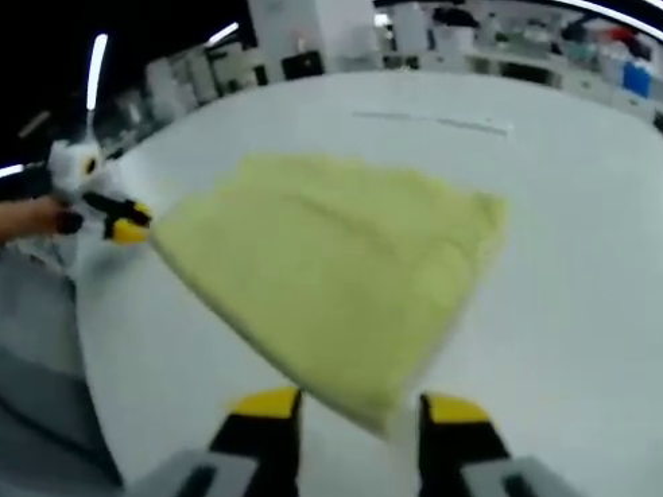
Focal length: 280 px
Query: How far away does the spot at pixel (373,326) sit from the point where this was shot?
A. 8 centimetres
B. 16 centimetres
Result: B
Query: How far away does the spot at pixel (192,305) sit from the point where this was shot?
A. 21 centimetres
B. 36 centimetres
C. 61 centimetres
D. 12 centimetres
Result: A
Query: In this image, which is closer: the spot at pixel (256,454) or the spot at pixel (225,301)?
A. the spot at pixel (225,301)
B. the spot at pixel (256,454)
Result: B
